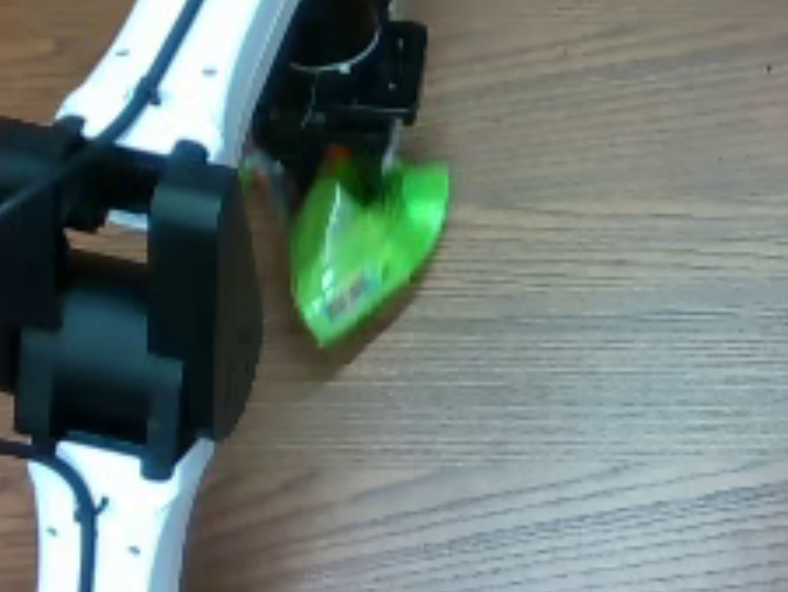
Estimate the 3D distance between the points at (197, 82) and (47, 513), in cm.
18.2
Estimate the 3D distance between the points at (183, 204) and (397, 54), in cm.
29.5
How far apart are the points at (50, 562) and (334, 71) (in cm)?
28.4
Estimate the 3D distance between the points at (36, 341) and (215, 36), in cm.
13.2
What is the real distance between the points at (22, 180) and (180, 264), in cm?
6.2
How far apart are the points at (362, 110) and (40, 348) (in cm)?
25.6
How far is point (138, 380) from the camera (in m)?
0.595
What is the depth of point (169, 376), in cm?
59.3
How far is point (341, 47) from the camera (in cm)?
78.5
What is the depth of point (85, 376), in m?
0.599
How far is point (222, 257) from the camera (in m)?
0.565
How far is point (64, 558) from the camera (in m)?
0.631
